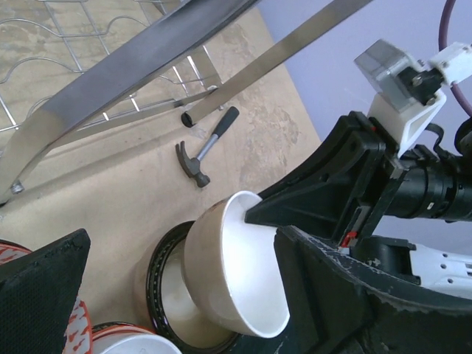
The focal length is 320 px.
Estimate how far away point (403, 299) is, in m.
0.068
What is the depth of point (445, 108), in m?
0.572
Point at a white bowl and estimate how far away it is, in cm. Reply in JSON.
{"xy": [213, 271], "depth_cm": 22.4}
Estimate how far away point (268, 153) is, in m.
0.558
